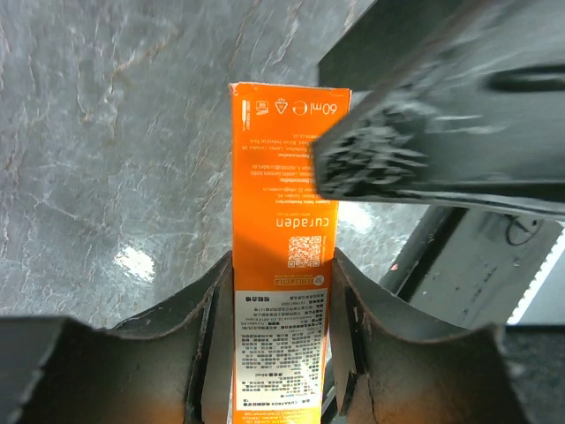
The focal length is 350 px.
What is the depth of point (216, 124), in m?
0.242
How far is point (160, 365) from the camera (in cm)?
5.1
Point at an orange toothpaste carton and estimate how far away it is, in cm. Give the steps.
Pixel: (285, 225)
Endpoints: (233, 253), (333, 253)
Span in the image = 333 - 233 = 100 px
Physical span: about 3.4 cm
Distance from the camera = focal length * physical span / span in the image = 350 * 3.4 / 100 = 11.9 cm
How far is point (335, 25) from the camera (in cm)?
25.7
